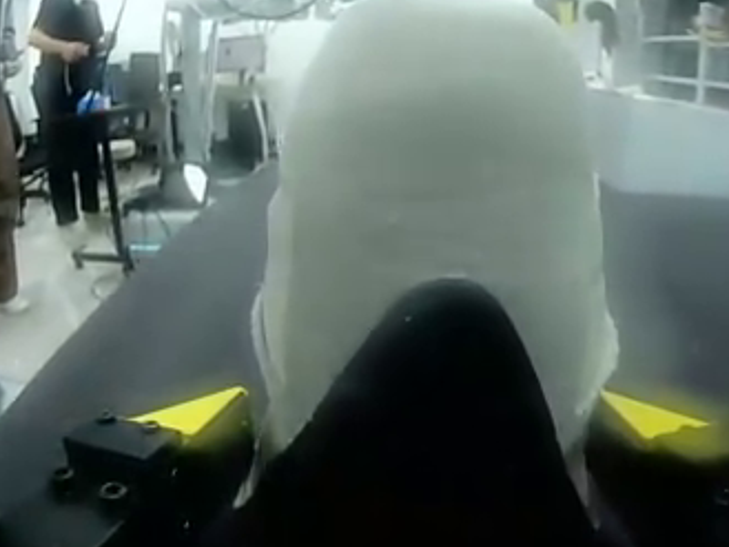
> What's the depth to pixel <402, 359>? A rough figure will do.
72 mm
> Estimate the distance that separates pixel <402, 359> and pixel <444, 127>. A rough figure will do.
37 mm
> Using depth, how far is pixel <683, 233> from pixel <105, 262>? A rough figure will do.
2347 mm
